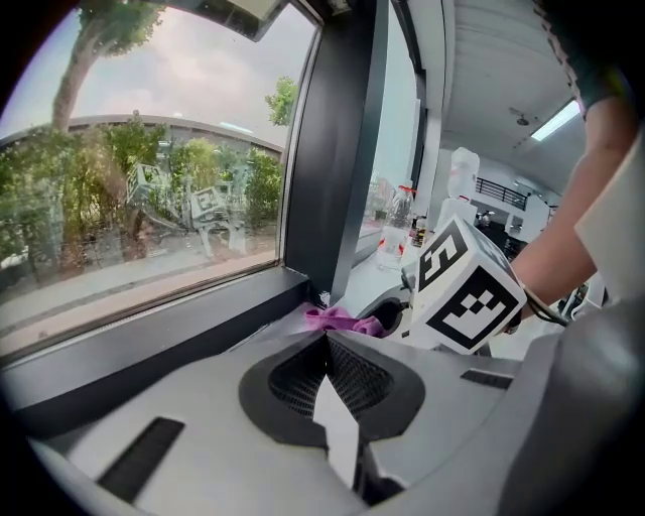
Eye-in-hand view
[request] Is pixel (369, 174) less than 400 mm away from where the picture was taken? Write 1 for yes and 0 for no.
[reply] 1
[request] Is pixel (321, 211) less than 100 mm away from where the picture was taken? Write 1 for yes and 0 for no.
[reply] 0
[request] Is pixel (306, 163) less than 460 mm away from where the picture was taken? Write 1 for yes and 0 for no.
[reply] 1
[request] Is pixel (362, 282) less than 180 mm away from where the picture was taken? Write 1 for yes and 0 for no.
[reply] 0
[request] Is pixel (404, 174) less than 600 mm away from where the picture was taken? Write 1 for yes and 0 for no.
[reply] 0
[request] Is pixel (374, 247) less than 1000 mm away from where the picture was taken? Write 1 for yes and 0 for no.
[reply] 1
